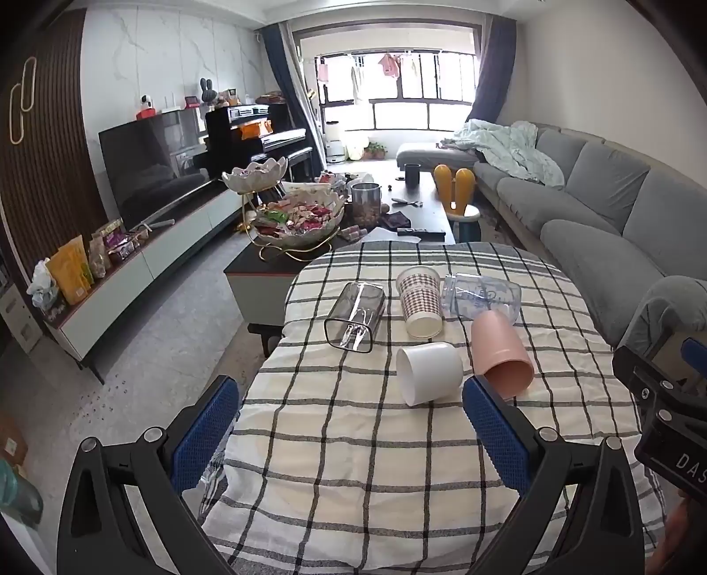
Estimate the camera's range to the spot at pixel (505,323). Use m.
Answer:
0.311 m.
Estimate the camera's range to the spot at pixel (327,477). Use m.
Answer:
0.240 m.
Estimate the camera's range to the spot at pixel (291,177). Use m.
Answer:
2.518 m.
